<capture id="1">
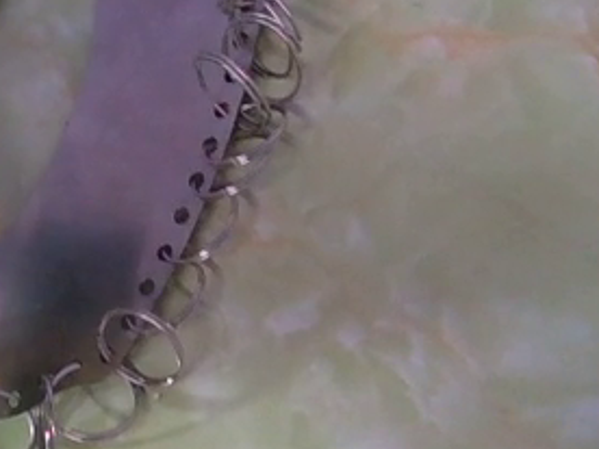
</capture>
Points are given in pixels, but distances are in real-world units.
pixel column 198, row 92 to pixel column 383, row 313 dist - 79 millimetres.
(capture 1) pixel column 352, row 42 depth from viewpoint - 213 millimetres.
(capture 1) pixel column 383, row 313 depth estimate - 189 millimetres.
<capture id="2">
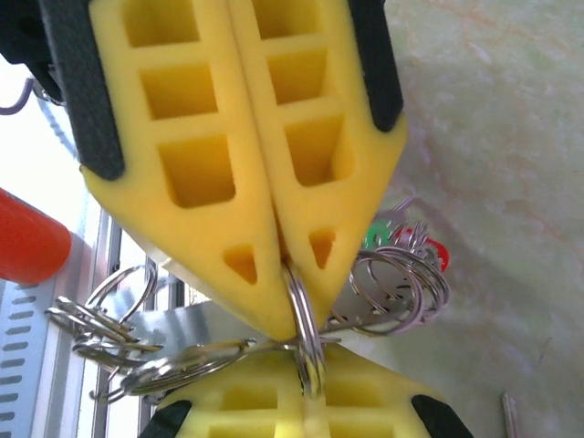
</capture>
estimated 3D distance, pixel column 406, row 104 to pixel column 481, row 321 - 181 millimetres.
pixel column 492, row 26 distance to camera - 327 millimetres.
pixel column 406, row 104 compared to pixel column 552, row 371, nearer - Pixel column 552, row 371.
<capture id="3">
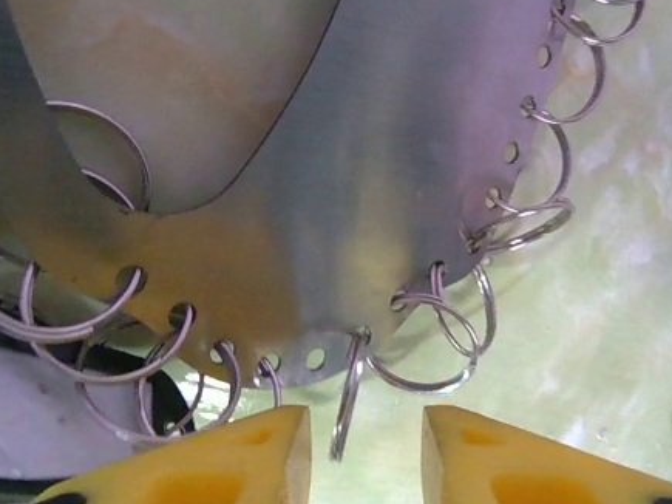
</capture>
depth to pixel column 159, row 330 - 90 millimetres.
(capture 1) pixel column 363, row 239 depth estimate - 196 millimetres.
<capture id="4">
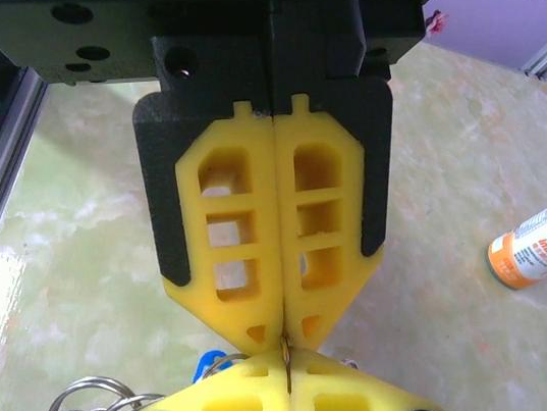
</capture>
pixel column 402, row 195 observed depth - 397 millimetres.
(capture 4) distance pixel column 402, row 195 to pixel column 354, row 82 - 335 millimetres.
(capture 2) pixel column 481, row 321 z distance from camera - 225 millimetres.
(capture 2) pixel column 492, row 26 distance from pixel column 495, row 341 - 284 millimetres.
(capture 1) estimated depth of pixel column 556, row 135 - 188 millimetres.
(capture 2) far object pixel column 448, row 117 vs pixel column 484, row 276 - Pixel column 448, row 117.
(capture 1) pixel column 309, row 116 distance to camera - 211 millimetres.
